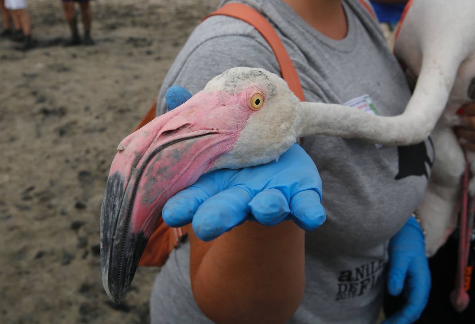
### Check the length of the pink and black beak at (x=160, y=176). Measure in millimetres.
approximately 149 mm

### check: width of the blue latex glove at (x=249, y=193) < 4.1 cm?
no

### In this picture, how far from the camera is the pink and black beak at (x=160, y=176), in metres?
approximately 0.349 m

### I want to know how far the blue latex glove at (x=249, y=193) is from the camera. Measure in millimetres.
approximately 361 mm

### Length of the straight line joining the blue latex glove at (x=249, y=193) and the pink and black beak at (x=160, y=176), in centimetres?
approximately 6.1 cm

